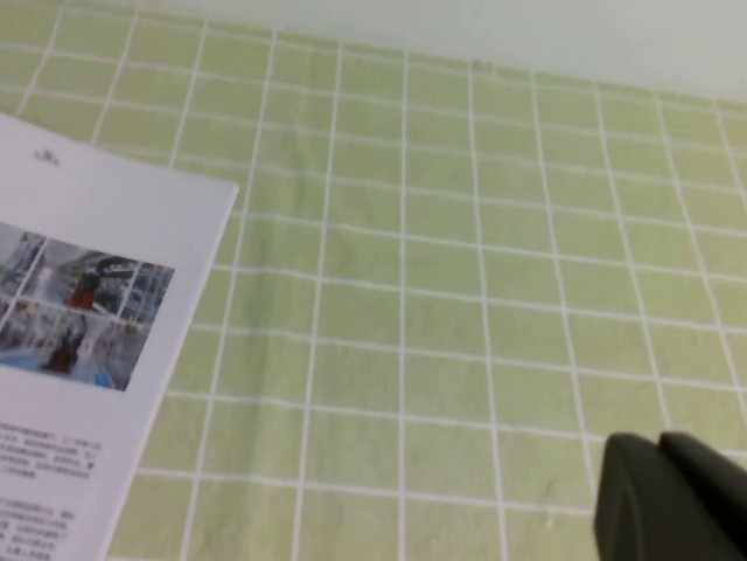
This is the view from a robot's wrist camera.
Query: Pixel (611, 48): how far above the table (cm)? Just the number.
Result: 2.9
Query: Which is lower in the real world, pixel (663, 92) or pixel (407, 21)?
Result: pixel (663, 92)
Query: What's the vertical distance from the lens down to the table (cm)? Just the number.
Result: 32.6
